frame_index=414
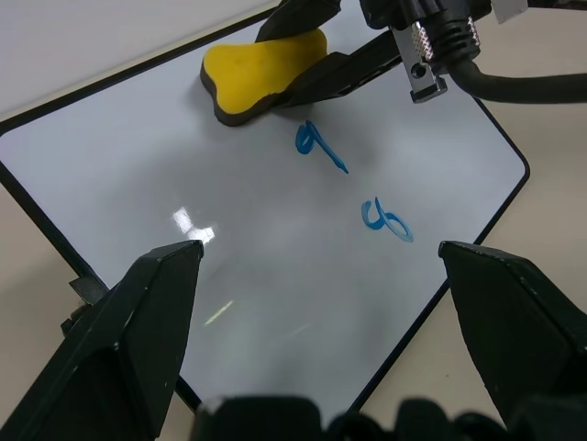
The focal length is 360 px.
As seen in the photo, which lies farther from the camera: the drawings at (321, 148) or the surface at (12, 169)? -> Farther: the drawings at (321, 148)
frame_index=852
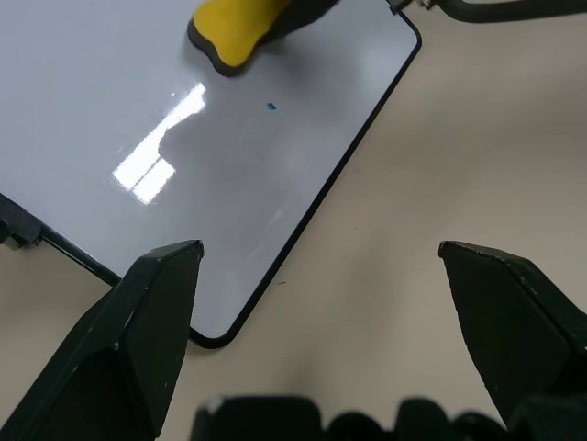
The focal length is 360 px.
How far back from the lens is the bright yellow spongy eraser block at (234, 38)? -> I'd estimate 17.9 centimetres.
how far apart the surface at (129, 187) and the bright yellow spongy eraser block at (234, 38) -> Somewhere around 9.1 centimetres.
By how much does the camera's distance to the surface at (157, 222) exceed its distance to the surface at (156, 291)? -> I'd say 8.9 centimetres.
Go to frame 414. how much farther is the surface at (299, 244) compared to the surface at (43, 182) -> Around 3.5 centimetres, I think.
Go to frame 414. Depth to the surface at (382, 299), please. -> Approximately 17.9 centimetres.
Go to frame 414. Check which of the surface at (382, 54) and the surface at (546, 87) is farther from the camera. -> The surface at (382, 54) is deeper.
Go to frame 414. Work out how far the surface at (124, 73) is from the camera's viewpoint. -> That's 16.1 centimetres.
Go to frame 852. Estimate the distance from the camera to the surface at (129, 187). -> The surface at (129, 187) sits about 15.7 centimetres away.
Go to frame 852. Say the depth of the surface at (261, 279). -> The depth is 17.6 centimetres.
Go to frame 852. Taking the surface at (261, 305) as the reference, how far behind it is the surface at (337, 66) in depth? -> Just about 4.5 centimetres.
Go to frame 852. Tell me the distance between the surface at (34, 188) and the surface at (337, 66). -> About 17.6 centimetres.
